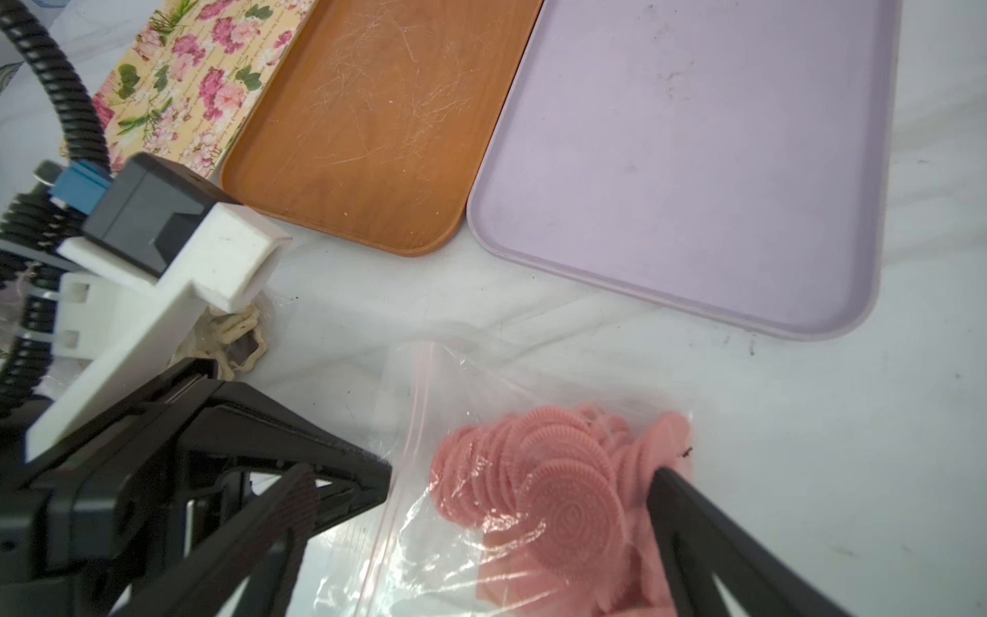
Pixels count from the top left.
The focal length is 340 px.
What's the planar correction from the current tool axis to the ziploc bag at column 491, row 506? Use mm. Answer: Right 3 mm, down 54 mm.
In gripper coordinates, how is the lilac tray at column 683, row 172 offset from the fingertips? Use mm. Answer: Right 126 mm, up 55 mm, forward 166 mm.
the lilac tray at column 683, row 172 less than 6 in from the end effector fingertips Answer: No.
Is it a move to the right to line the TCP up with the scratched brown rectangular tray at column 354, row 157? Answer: No.
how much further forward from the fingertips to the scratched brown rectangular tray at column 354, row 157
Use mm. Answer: 233 mm.
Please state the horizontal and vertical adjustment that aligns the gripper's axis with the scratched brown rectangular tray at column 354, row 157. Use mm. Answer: Left 105 mm, up 56 mm.
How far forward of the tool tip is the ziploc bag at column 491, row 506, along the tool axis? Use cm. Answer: 3.3 cm.
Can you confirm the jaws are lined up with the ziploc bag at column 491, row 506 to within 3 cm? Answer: No.
